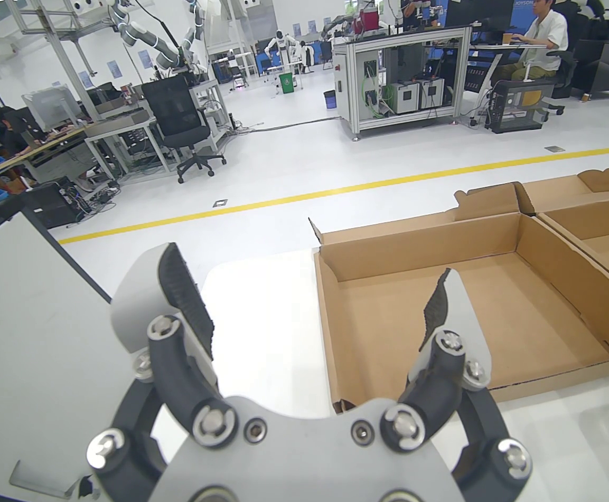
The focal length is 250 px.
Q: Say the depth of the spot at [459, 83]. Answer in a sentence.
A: The spot at [459, 83] sits 2.65m from the camera.
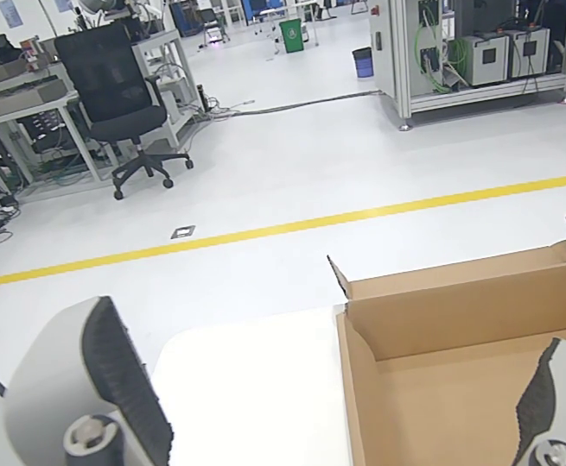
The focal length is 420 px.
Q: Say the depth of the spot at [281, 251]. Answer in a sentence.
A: The spot at [281, 251] sits 2.03m from the camera.
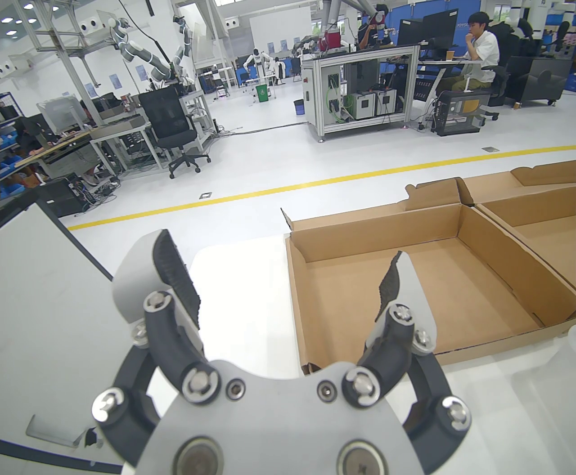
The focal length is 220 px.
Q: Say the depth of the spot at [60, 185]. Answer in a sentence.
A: The spot at [60, 185] sits 2.45m from the camera.
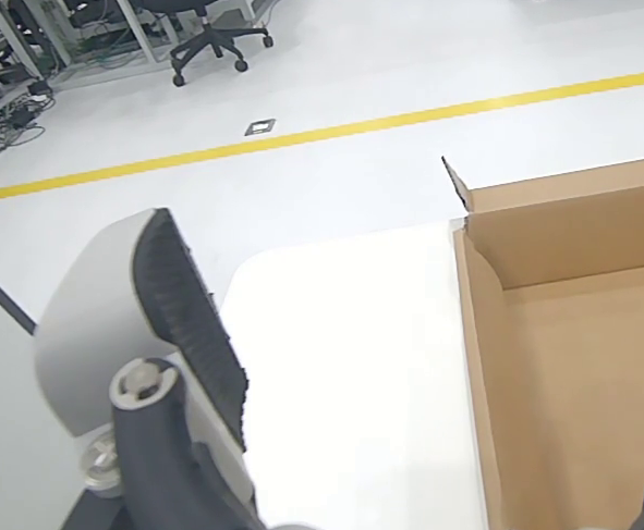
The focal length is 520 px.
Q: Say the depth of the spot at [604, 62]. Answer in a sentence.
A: The spot at [604, 62] sits 1.97m from the camera.
